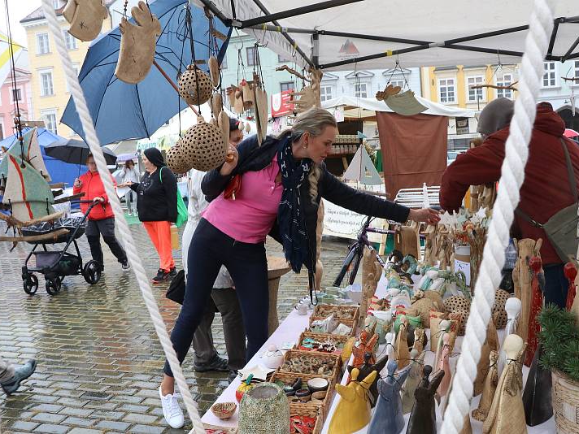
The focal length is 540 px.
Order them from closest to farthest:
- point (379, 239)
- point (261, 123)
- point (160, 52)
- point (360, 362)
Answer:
1. point (360, 362)
2. point (261, 123)
3. point (160, 52)
4. point (379, 239)

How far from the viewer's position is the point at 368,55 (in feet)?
14.7

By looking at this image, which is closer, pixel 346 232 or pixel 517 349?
pixel 517 349

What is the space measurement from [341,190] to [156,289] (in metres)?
3.86

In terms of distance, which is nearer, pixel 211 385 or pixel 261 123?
pixel 261 123

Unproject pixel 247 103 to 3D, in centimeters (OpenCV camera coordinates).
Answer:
(-18, -50, 237)

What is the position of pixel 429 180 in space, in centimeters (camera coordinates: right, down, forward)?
(229, -60, 877)

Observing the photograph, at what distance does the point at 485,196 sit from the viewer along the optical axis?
2.95 metres

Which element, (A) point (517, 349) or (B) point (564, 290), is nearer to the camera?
(A) point (517, 349)

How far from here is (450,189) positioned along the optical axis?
222 cm

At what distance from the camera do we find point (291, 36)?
3.75m

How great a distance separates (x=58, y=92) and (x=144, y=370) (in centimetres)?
3090

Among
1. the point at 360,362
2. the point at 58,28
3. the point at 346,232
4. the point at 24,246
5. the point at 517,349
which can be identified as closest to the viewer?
the point at 58,28

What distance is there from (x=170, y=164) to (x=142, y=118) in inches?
68.3

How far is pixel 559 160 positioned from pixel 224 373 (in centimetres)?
241

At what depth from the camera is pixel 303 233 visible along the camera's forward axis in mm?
2366

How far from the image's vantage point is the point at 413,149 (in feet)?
28.3

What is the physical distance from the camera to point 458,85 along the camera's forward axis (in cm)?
2881

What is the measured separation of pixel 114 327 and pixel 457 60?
12.5 ft

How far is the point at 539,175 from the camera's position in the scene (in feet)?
6.57

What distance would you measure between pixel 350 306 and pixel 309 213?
2.35 feet

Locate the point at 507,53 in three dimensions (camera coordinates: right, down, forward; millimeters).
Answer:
(1806, -1360, 4439)

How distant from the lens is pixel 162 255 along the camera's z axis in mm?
6487
